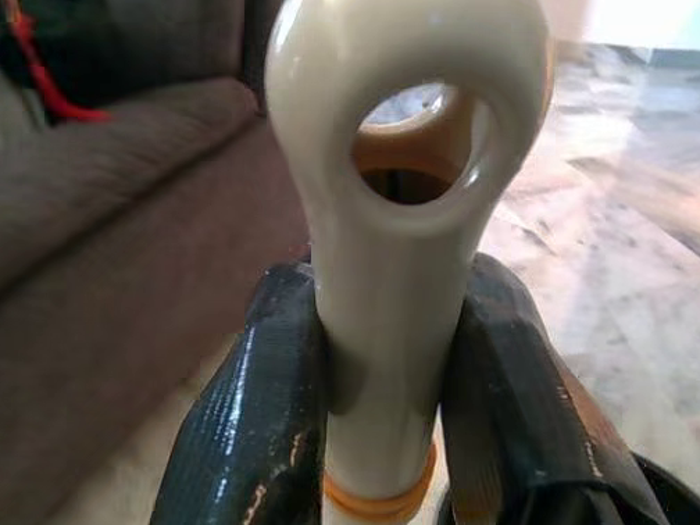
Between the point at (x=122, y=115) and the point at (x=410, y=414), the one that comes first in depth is the point at (x=410, y=414).
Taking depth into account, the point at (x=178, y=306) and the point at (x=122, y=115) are 11.7 in apart.
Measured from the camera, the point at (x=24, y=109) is 33.2 in away.
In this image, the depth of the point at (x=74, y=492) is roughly 33.6 in.
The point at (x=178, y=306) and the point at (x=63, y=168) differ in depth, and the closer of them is the point at (x=63, y=168).
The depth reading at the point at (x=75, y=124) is 30.7 in.
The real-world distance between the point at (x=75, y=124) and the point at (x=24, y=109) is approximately 5.3 in.
